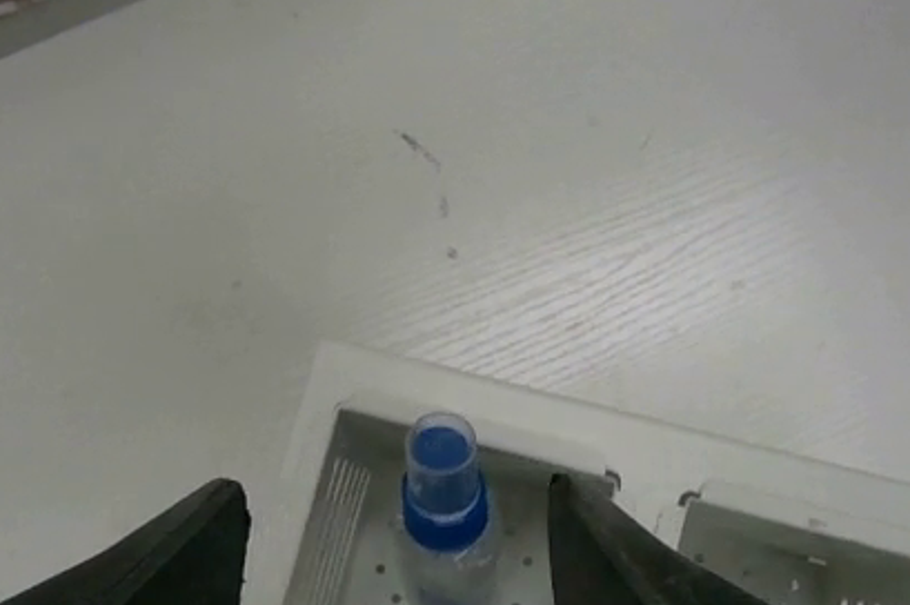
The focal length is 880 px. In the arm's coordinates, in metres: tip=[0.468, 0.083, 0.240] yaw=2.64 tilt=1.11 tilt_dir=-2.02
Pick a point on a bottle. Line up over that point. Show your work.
Bottle: at (450, 543)
Where the gripper would land: (440, 528)
Offset right in the picture ≈ 0.002 m
Offset up in the picture ≈ -0.004 m
Picture right, in the arm's axes = (cos(yaw), sin(yaw)) = (cos(2.64), sin(2.64)) = (-0.877, 0.481)
Picture up, in the arm's axes = (-sin(yaw), cos(yaw)) = (-0.481, -0.877)
Move = offset right * picture right + offset up * picture up = 0.002 * (-0.877, 0.481) + (-0.004) * (-0.481, -0.877) = (0.000, 0.004) m
Goal = tip + move = (0.468, 0.083) + (0.000, 0.004) = (0.468, 0.087) m
Distance to move = sqrt(0.000^2 + 0.004^2) = 0.004 m
Lined up to begin with (within 0.02 m)? 0.004 < 0.02, so yes
